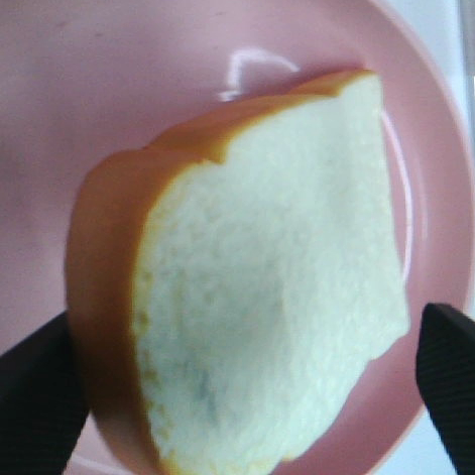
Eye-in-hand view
(1) Which direction, up or down in its own view, must the hand go to point right at the plate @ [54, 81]?
Solution: Up.
(2) Estimate depth: the plate.
Solution: Approximately 15.2 centimeters.
(3) Which direction and how far sideways to align the fingertips with the plate?
Solution: 6.0 centimeters to the left.
